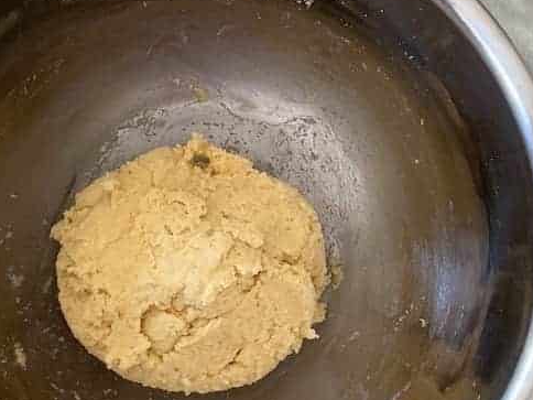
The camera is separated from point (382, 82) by 0.41 m.
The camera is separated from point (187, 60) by 0.44 m.
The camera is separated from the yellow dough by 0.42 m.
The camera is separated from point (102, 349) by 0.43 m.
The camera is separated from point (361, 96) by 0.42 m.
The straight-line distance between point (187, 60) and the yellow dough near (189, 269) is 0.08 m.
